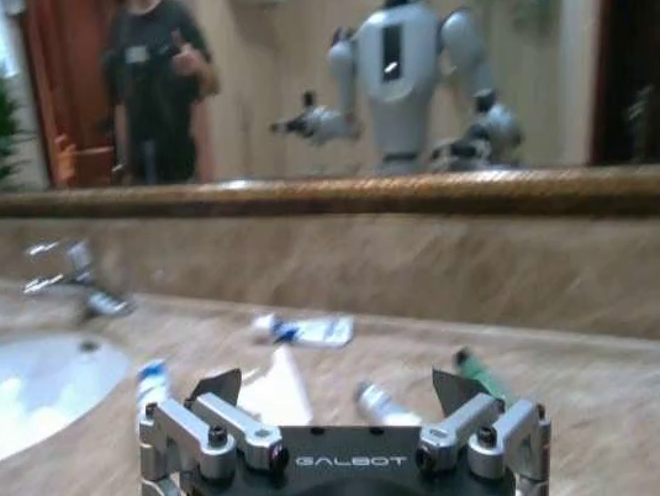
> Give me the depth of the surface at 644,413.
43.6 centimeters
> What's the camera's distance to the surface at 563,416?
44.2 centimeters
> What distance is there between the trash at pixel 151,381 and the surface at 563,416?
47.2 centimeters
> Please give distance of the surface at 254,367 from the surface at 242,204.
23.9 centimeters
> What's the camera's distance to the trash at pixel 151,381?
48.0 centimeters
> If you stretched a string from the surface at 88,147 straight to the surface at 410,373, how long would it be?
243.4 centimeters
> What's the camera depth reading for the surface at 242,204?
71.4 centimeters
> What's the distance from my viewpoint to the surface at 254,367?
57.3 centimeters
